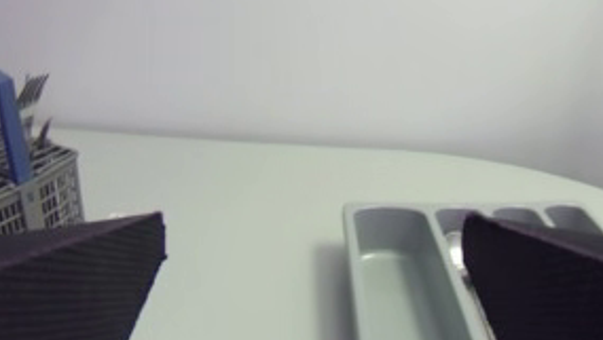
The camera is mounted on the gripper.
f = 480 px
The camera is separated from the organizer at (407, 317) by 416 millimetres.
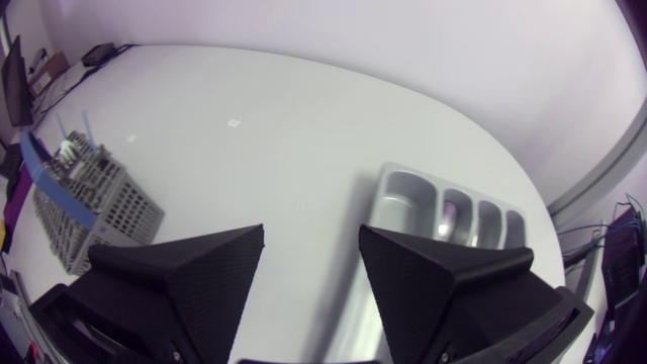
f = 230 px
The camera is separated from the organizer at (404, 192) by 315 millimetres.
